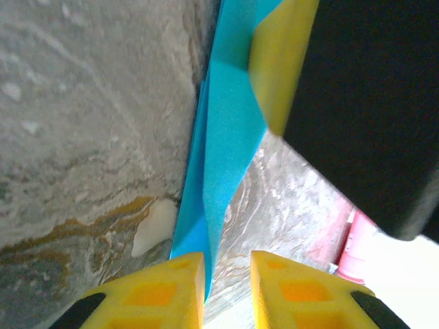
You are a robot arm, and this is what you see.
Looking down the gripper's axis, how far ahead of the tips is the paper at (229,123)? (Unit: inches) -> about 0.9 inches
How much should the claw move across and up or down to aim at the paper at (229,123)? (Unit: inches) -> right: 0.0 inches; up: 1.7 inches
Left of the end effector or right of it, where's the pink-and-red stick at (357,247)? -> right
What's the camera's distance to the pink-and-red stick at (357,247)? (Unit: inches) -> about 14.2 inches
